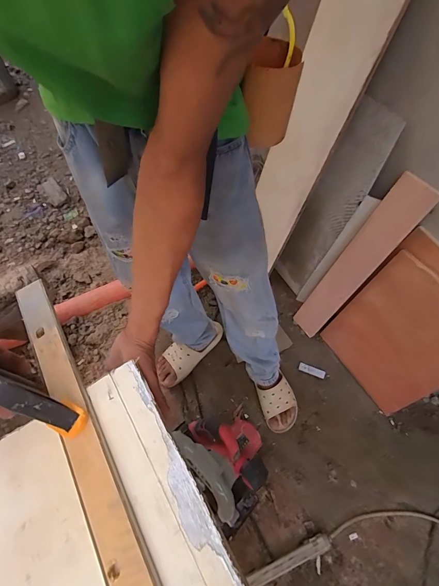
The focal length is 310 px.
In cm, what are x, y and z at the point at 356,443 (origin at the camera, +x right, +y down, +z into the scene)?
(38.4, 42.2, 87.3)

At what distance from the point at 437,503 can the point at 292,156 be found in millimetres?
960

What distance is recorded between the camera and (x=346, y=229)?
0.884 metres

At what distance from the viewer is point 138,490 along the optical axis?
325 mm

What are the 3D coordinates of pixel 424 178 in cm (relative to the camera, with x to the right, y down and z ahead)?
(45.1, -25.2, 68.2)

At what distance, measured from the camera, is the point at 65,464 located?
1.112 feet

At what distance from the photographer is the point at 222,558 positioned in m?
0.293

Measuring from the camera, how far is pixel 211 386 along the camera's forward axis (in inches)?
39.82

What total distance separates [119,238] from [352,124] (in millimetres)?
634

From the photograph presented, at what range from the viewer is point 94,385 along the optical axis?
0.384m

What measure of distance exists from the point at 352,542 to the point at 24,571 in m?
0.778

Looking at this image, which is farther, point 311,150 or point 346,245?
point 346,245

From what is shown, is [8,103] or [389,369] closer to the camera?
[389,369]

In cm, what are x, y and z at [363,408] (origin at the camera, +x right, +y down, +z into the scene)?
(42.0, 33.7, 90.7)

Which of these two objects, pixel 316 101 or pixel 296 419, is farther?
pixel 296 419

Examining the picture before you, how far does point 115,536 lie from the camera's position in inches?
11.88

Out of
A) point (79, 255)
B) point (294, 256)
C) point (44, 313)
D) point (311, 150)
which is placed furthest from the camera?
point (79, 255)

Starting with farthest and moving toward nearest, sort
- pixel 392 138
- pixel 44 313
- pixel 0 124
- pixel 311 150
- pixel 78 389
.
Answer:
pixel 0 124 > pixel 311 150 > pixel 392 138 > pixel 44 313 > pixel 78 389

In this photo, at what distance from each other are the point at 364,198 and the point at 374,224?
77mm

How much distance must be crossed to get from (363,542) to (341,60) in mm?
1133

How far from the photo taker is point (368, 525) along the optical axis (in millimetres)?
777

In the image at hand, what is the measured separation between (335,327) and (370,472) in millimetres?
398

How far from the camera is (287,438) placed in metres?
0.910
